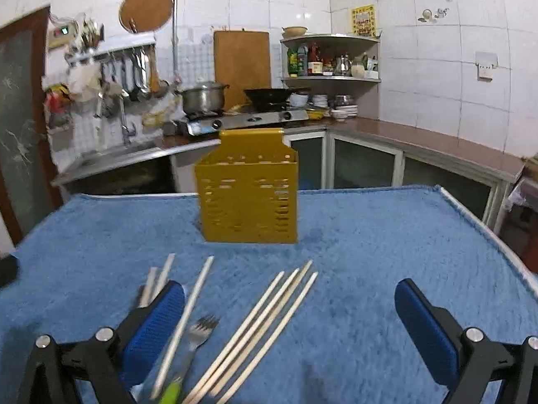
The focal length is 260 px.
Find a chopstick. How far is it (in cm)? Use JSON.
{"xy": [254, 363], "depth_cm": 21.2}
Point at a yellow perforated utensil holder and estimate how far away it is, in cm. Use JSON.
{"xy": [247, 179], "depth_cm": 35.9}
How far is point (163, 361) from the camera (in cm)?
20.0
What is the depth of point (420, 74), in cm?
137.1
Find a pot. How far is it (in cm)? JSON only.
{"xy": [205, 97], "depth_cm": 122.5}
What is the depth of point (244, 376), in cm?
19.8
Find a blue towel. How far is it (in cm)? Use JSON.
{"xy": [343, 393], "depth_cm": 18.2}
